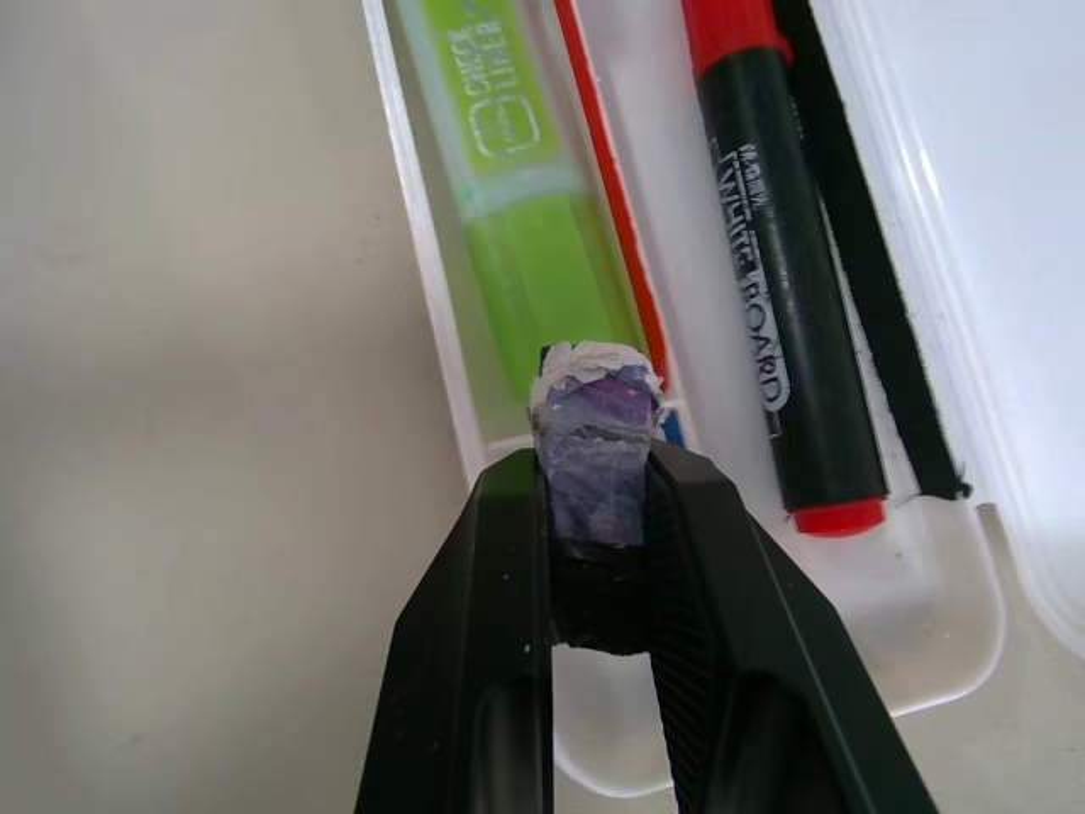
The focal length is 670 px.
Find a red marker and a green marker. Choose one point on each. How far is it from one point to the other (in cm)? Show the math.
Red marker: pixel (826, 457), depth ≈ 13.4 cm
Green marker: pixel (545, 258), depth ≈ 13.6 cm
Difference across the image ≈ 7.0 cm
Depth difference = 13.6 - 13.4 = 0.2 cm
Total distance = √(difference across the image² + depth difference²) = √(7.0² + 0.2²) = 7.0 cm
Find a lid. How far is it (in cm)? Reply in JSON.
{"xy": [1004, 289], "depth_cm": 14.3}
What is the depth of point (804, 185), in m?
0.14
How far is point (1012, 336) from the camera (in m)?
0.14
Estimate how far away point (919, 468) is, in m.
0.15
